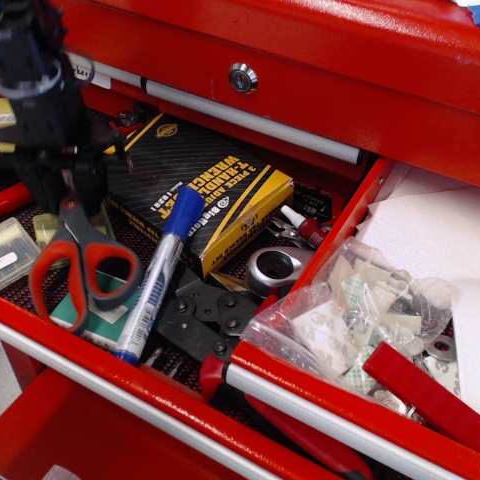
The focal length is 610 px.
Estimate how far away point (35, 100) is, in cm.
36.3
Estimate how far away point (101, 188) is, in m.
0.449
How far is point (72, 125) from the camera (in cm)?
40.5
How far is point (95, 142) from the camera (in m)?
0.397
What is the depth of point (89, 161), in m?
0.407
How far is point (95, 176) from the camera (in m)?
0.414
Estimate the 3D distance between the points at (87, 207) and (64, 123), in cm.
6.6
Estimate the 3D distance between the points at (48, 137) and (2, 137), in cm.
4.0
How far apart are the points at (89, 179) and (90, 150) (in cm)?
1.9
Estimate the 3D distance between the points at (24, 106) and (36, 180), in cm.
6.1
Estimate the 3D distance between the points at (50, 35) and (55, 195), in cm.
13.3
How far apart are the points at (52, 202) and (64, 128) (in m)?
0.072
